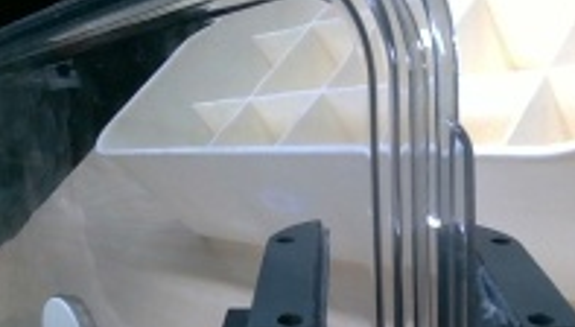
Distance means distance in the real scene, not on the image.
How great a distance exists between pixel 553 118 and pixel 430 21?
142mm

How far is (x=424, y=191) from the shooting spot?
92 millimetres

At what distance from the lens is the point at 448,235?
92mm

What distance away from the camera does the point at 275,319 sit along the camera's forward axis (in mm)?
76

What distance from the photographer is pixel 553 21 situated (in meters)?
0.276

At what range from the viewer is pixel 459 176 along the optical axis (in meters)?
0.093

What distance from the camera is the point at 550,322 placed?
7.3cm

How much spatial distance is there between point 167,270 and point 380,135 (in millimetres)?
142

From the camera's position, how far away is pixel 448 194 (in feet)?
0.303

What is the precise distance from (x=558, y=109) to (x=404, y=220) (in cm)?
15.1

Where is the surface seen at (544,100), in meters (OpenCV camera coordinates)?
(0.088, -0.021, 0.214)

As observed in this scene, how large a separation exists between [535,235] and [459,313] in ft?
0.319

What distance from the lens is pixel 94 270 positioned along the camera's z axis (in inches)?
9.30

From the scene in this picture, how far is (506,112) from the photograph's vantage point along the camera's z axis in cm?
28.3

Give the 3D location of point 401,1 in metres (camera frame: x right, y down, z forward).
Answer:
(0.017, -0.023, 0.094)

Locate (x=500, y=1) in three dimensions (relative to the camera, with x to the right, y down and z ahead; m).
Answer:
(0.094, -0.071, 0.283)

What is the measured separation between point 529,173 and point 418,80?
7.8 centimetres
